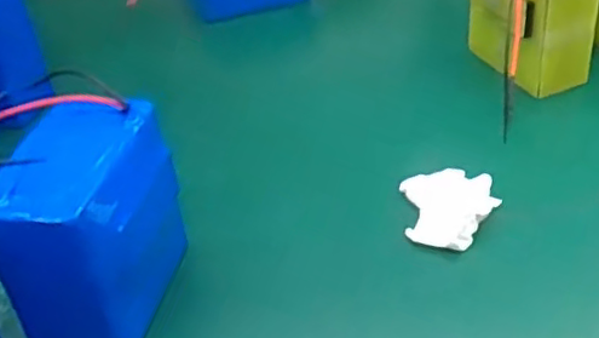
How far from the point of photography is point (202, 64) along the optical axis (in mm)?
1022

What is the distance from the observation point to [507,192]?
676 mm

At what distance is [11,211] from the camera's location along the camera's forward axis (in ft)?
1.665

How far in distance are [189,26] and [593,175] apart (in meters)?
0.601

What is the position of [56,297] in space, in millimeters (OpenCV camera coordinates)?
(-161, 87, 530)

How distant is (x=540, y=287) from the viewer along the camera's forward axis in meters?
0.610

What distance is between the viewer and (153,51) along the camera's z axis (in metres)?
1.059

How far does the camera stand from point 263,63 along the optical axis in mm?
1028

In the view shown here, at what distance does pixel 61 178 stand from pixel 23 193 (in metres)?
0.024

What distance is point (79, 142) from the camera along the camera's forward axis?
1.783ft

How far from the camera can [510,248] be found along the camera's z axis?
25.00 inches

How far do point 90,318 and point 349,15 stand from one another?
2.132 ft

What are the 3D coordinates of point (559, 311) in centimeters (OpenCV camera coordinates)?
(21.6, 11.9, 59.6)

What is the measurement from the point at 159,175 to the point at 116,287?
86mm

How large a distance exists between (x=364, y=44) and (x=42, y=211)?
2.171 ft

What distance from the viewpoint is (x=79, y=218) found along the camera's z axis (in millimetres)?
498

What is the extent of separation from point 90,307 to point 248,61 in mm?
545

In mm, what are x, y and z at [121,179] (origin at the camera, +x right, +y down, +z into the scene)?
(-117, 8, 528)
